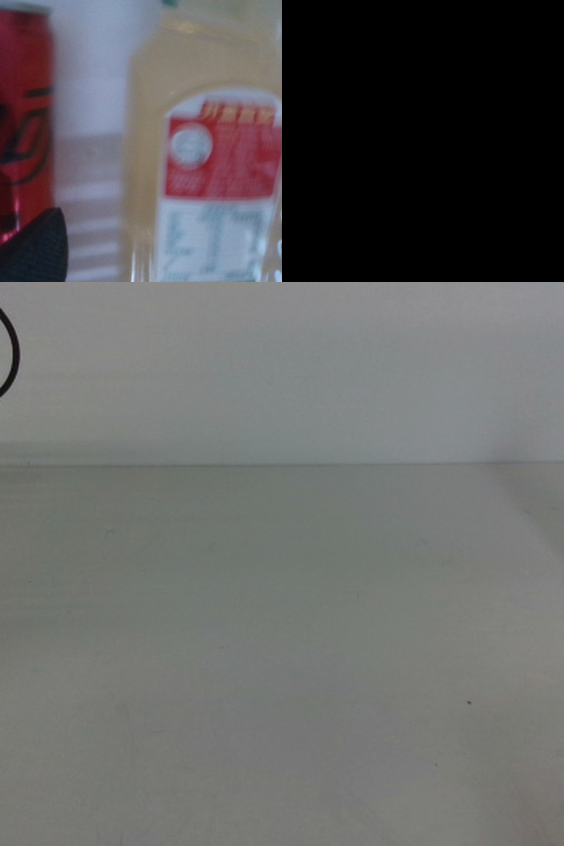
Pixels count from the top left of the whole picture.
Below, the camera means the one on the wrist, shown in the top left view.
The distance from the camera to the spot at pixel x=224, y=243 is 16 centimetres.
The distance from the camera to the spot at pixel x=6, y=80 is 16 centimetres.
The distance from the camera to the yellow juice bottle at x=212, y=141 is 15 centimetres.
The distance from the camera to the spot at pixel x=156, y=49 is 16 centimetres.
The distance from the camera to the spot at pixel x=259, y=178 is 16 centimetres.
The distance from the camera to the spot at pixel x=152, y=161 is 16 centimetres.
